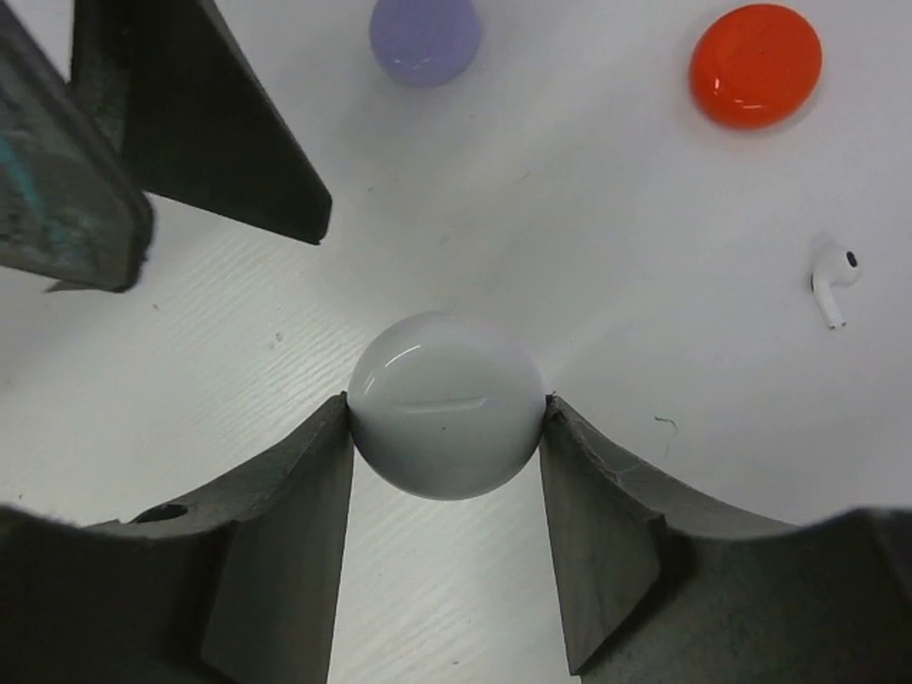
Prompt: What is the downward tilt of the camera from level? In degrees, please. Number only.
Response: 80

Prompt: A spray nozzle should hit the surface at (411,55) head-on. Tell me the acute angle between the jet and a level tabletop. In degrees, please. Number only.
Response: 85

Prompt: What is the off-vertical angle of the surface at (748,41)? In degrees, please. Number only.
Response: 87

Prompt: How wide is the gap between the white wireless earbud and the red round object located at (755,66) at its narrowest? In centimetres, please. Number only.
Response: 5.4

